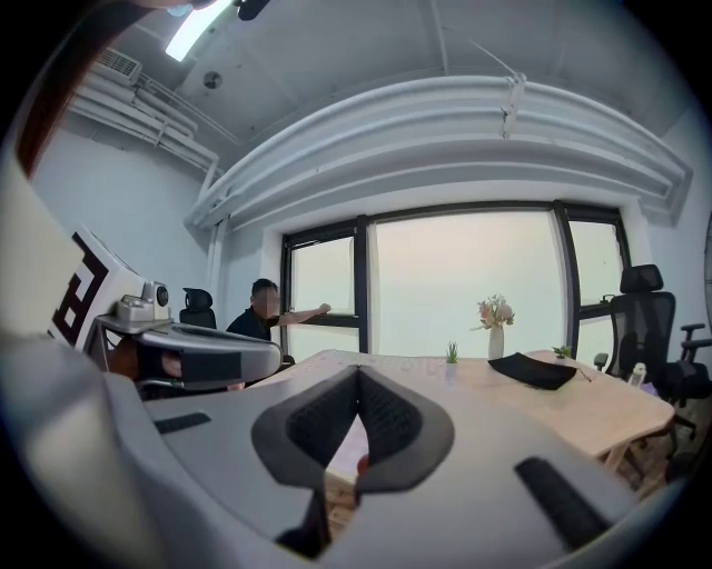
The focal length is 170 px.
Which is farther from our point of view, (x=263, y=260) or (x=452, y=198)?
(x=263, y=260)

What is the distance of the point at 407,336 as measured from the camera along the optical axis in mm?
1283

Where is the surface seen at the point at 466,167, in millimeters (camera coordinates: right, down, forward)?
(706, -774, 868)

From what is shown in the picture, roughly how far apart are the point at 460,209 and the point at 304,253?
4.987ft

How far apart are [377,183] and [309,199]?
23.78 inches

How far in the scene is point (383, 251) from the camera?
141.6 centimetres

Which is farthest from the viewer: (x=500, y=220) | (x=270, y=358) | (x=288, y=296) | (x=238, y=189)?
(x=288, y=296)

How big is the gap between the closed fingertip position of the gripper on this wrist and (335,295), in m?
1.465

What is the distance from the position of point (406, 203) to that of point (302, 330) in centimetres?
151.5

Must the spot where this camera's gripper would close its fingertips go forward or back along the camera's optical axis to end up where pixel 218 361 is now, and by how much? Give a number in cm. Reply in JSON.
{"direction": "back", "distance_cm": 2.1}

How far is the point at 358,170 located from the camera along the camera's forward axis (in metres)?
1.146

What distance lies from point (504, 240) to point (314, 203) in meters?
1.555

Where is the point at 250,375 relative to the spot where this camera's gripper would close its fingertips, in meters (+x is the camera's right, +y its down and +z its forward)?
(-0.074, 0.015, -0.003)

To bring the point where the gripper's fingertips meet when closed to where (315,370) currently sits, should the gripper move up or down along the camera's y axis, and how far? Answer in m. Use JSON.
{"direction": "down", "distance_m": 0.355}

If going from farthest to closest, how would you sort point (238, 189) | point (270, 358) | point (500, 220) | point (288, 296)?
point (288, 296)
point (238, 189)
point (500, 220)
point (270, 358)

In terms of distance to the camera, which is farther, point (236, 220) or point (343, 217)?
point (236, 220)

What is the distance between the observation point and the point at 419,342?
1239mm

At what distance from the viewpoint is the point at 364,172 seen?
114.2 centimetres

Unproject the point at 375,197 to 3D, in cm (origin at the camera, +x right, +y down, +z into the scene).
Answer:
(11.1, -61.9, 111.6)

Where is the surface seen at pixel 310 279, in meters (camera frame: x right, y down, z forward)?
(-0.500, -0.046, 1.677)

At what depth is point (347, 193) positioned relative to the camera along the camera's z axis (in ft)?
3.891

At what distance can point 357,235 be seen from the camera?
1399 millimetres

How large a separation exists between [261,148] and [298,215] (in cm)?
61.4

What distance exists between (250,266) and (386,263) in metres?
1.371

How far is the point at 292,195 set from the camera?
1400 millimetres

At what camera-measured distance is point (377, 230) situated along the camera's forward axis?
1446 millimetres

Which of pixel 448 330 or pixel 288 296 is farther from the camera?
pixel 288 296
